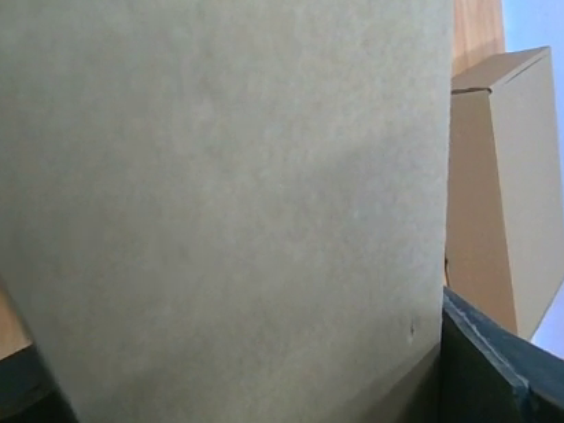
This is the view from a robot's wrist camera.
**Question:** depth of point (546, 36)
(in mm) Roughly is fine.
**Answer:** 678 mm

**Question:** the depth at point (529, 382)? (in mm) Roughly is fine.
**Answer:** 81 mm

**Question:** how far away is point (261, 70) from the camera in this shot
(in mm) Roughly is fine.
**Answer:** 67 mm

**Question:** Camera distance of point (508, 246)? (in mm) Roughly is fine.
**Answer:** 523 mm

**Question:** Give me the range from the camera to point (170, 225). (in mm) Roughly is fine.
**Answer:** 66 mm

**Question:** What depth does the camera see point (379, 331) at? (in mm) Roughly is fine.
**Answer:** 94 mm

**Question:** Is point (342, 326) more than 43 mm from where the picture was taken? True or false?
**Answer:** True

**Question:** Let me check the distance from point (261, 70) to point (342, 326). (in mm) Roughly is fine.
**Answer:** 41 mm

